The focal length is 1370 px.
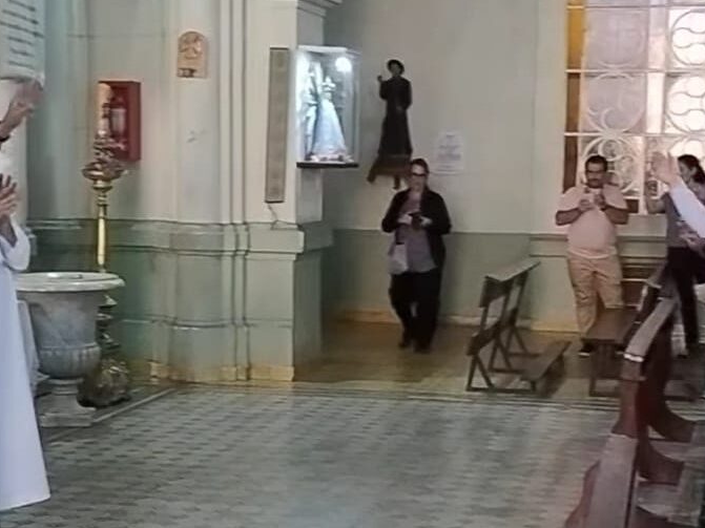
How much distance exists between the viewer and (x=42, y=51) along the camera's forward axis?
27.8 ft

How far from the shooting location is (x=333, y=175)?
12.1m

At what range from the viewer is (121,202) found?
9181 millimetres

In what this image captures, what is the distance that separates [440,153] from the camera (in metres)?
11.9

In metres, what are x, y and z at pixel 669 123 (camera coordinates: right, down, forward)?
(2.60, -1.15, 11.30)

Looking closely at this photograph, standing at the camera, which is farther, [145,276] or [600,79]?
[600,79]

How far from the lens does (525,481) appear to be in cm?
637

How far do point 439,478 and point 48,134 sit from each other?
4.15 m

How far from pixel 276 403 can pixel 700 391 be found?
2.69m

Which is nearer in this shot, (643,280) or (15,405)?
(15,405)

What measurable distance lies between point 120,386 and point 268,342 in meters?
1.18

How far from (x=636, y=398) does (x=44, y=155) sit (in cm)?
551

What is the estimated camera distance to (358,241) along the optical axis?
39.9 feet

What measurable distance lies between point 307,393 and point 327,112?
76.1 inches

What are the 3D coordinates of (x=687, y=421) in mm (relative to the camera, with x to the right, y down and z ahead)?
(1842, 866, 7546)

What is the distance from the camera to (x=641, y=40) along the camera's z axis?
11314mm

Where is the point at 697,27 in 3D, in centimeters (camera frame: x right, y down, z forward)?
(280, -192, 1123)

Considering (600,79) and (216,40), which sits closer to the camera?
(216,40)

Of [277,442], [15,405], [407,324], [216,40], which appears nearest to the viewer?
[15,405]

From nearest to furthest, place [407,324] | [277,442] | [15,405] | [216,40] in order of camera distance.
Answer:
[15,405] → [277,442] → [216,40] → [407,324]

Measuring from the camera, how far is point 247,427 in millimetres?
7500

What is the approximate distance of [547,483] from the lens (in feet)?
20.8

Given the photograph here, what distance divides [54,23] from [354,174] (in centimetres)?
366
